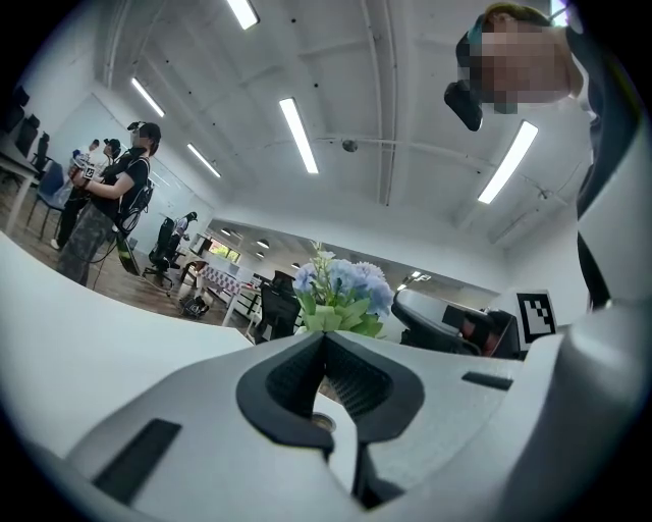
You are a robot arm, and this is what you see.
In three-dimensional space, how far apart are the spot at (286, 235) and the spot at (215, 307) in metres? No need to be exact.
2.4
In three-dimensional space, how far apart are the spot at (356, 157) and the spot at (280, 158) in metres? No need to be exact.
2.0
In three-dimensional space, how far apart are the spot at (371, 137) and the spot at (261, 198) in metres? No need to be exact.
3.6
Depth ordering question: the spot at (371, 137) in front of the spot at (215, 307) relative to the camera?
yep
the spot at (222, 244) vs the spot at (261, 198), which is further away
spot at (222, 244)
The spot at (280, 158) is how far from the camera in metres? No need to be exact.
3.4
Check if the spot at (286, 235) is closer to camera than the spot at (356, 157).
nope
